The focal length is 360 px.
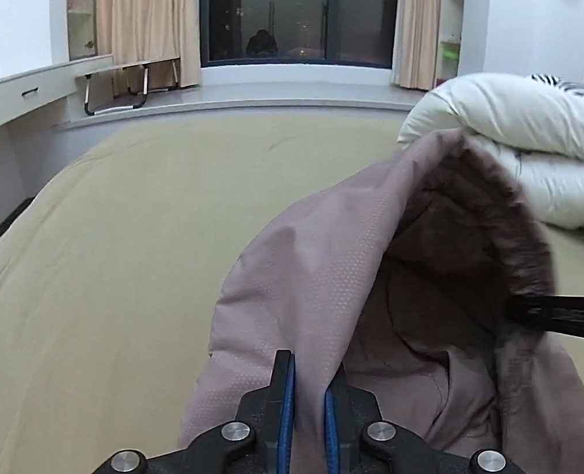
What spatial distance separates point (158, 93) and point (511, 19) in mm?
2331

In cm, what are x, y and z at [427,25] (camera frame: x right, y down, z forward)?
(101.2, -168.2, 230.2)

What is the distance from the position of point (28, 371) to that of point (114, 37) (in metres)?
2.542

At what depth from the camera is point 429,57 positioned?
7.893ft

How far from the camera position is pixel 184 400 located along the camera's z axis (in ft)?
0.881

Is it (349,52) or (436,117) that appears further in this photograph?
(349,52)

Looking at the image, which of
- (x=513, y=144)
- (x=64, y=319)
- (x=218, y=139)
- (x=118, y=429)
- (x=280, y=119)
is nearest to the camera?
(x=118, y=429)

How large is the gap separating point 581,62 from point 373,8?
5.339 feet

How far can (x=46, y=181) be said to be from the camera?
172.7cm

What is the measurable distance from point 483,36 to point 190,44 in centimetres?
190.9

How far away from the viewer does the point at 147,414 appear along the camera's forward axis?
0.252 m

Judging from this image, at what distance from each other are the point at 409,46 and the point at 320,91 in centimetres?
101.6

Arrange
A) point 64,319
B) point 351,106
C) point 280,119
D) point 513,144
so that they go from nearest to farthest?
point 64,319 → point 513,144 → point 280,119 → point 351,106

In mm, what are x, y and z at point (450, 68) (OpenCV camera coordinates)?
(1160, -1306, 2315)

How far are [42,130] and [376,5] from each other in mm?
2522

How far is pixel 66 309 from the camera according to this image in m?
0.358

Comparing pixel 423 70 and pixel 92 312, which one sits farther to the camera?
pixel 423 70

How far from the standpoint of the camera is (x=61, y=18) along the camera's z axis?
1.411 metres

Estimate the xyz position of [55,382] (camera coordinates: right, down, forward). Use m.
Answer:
(-0.229, 0.130, 0.268)

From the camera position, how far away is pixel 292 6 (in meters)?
2.353

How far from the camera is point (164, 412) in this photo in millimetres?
256

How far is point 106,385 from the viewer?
274 millimetres

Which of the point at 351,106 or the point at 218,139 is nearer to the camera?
the point at 218,139
